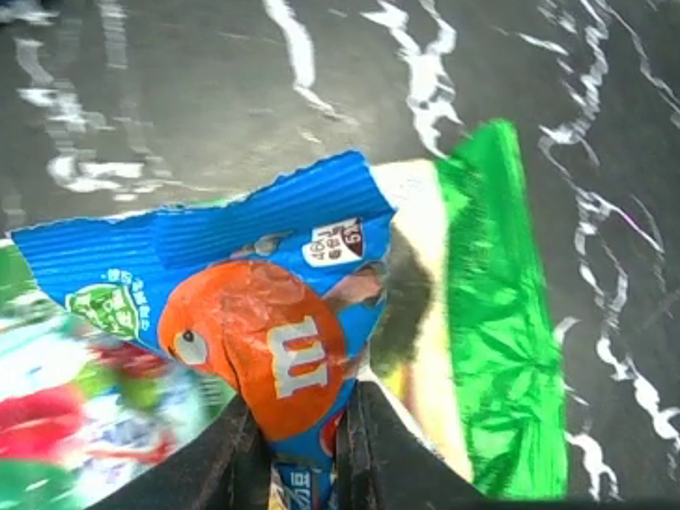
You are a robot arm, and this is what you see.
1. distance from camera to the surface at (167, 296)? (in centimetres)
12 cm
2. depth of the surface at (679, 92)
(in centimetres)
30 cm
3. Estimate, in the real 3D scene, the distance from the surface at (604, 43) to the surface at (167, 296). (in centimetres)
24 cm
